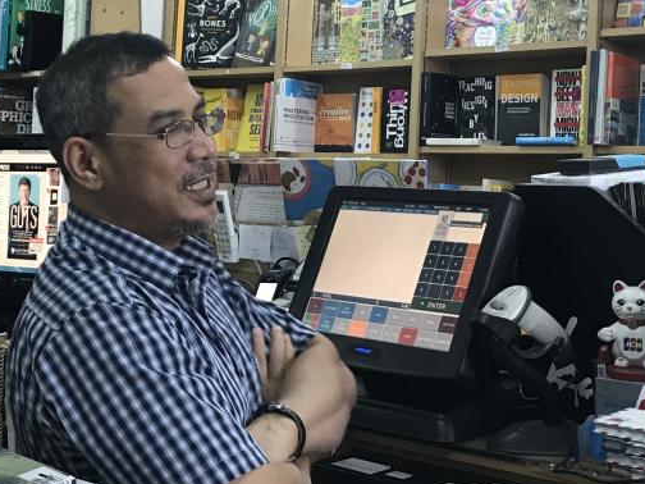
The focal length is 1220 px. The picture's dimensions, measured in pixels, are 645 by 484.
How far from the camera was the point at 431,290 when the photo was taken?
2209 mm

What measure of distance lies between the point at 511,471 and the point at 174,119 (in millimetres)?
808

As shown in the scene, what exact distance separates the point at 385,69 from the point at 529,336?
2.84 meters

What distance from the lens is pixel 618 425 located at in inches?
74.6

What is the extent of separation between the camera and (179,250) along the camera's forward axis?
6.00 ft

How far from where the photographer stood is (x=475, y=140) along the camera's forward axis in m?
4.58

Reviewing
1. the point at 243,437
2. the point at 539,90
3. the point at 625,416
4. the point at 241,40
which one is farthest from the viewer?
the point at 241,40

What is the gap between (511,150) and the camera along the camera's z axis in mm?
4385

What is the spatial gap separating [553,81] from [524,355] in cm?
240

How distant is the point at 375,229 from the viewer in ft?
7.71

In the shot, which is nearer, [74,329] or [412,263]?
[74,329]

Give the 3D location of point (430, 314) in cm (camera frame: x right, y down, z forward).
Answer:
(19, 12, 218)

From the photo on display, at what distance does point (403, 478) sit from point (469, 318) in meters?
0.29

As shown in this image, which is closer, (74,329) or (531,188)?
(74,329)

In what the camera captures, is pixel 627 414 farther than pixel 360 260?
No

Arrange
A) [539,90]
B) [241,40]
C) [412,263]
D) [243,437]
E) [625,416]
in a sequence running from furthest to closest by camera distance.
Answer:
[241,40] > [539,90] > [412,263] > [625,416] > [243,437]

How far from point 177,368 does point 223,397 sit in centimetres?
14

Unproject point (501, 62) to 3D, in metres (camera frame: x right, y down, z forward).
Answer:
(0.67, -0.68, 4.68)

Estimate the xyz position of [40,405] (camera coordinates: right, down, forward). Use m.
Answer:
(-0.37, 0.21, 1.60)

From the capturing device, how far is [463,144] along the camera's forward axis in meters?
4.53

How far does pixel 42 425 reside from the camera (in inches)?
63.6

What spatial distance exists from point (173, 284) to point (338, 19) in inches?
134

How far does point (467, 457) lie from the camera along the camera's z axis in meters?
2.11
